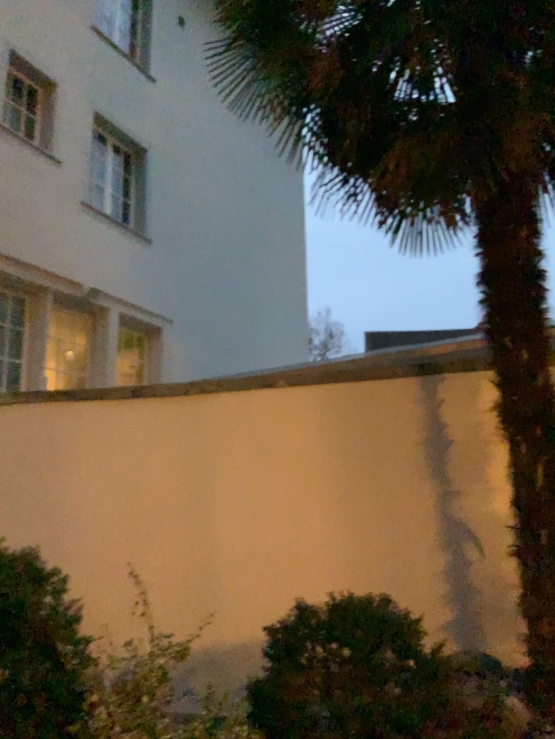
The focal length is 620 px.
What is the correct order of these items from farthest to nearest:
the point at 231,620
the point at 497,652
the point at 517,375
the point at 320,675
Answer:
the point at 231,620, the point at 497,652, the point at 517,375, the point at 320,675

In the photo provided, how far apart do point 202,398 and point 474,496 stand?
196 centimetres

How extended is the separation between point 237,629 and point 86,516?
1.37m

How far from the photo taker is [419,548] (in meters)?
3.84

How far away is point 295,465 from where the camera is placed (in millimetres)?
4211

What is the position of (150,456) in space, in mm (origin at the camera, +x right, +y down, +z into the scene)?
(-917, 689, 4512)

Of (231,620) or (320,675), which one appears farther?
(231,620)

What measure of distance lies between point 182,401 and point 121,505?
0.86 metres

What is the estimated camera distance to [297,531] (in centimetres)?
409

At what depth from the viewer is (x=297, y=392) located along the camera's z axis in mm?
4301

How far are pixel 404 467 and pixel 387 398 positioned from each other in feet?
1.53

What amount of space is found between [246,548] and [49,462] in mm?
1683

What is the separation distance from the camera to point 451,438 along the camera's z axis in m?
3.96

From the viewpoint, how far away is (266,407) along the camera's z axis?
4.35 metres

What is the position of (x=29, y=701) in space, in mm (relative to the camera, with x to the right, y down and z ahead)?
(-773, 1064, 1938)

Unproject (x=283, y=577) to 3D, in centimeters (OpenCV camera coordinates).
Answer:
(5, 140, 400)

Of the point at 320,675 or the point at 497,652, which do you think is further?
the point at 497,652

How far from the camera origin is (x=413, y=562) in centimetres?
382

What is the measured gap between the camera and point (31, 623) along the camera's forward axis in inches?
80.7

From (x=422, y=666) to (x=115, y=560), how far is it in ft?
8.44

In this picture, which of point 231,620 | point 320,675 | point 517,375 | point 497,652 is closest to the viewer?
point 320,675

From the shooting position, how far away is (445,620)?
144 inches
